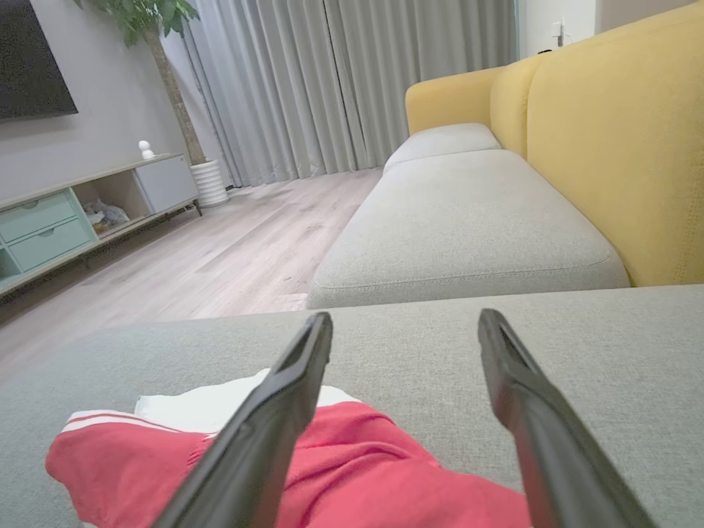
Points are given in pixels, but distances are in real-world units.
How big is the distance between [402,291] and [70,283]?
2.350 meters

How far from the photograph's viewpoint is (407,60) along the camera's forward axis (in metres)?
3.360

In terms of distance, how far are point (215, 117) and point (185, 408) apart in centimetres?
414.2

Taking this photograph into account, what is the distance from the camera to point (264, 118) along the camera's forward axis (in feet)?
12.688

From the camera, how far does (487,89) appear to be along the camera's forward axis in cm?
250.6

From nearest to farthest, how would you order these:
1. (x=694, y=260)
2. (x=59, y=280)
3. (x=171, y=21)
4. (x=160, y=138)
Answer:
(x=694, y=260), (x=59, y=280), (x=171, y=21), (x=160, y=138)

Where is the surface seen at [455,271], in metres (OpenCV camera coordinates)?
(0.173, 0.013, 0.589)

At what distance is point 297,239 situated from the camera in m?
2.091

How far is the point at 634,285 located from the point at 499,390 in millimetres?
637

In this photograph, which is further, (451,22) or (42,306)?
(451,22)

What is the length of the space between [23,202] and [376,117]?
272.3 cm

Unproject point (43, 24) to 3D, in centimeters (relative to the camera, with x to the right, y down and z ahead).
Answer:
(-194.0, -151.0, 253.2)

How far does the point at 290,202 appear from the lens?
300.4cm

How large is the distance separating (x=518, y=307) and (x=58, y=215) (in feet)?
8.149

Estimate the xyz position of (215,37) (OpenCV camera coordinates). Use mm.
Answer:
(-1253, -2099, 3665)

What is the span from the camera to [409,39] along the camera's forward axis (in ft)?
10.801

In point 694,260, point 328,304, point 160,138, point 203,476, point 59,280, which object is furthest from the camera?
point 160,138

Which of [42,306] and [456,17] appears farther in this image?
[456,17]

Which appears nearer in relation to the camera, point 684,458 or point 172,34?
point 684,458

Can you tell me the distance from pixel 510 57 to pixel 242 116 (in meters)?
2.608

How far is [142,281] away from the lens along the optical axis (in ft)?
6.528

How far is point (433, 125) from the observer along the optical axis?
283.1cm

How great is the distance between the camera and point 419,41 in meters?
3.277
